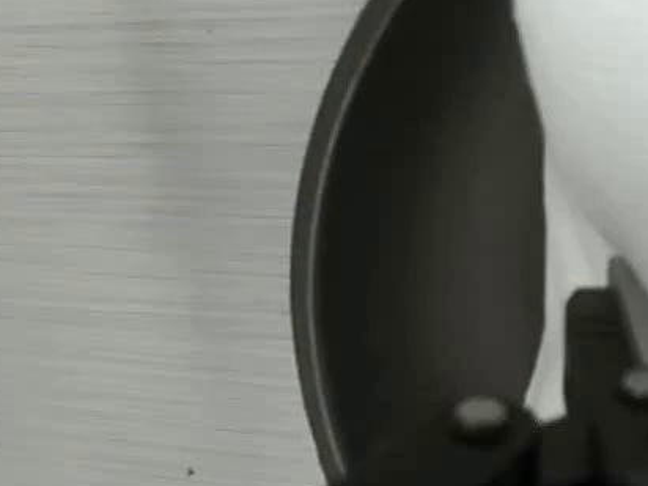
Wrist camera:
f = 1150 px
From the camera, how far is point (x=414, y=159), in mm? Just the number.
299
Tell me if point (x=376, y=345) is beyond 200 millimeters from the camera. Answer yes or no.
Yes
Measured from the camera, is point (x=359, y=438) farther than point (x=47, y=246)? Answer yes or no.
No
